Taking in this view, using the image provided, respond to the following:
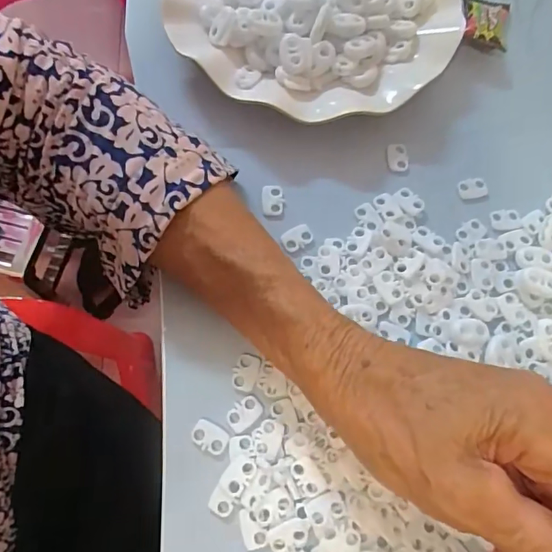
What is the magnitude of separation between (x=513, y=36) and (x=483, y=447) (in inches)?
11.27

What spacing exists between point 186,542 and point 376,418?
11.7 cm

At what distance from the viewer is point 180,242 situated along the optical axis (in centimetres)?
22.3

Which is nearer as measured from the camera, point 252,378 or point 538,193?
point 252,378

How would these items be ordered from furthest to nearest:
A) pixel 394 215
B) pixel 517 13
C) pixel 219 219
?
pixel 517 13
pixel 394 215
pixel 219 219

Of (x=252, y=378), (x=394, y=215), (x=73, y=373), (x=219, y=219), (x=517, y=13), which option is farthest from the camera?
(x=73, y=373)

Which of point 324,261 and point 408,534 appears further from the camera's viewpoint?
point 324,261

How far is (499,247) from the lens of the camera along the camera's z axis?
0.923 ft

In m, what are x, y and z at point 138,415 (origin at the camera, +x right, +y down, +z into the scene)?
(-0.124, 0.126, 0.440)

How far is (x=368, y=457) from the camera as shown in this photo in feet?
0.602

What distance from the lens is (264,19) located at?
28.3 centimetres

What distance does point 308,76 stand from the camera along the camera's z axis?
28.6cm

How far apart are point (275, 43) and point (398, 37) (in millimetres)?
79

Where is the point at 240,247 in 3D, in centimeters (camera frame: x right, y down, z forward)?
(-1.6, -1.3, 21.7)

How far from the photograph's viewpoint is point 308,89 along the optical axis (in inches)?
11.38

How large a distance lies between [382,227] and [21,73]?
0.656ft

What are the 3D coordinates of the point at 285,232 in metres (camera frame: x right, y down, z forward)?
(0.005, -0.024, 0.275)

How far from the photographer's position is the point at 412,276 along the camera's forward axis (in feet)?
0.879

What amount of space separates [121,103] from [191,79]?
79mm

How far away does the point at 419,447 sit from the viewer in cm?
17.2

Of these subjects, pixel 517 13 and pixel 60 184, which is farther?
pixel 517 13

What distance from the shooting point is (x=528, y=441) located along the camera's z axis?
0.168m

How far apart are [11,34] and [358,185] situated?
0.639ft
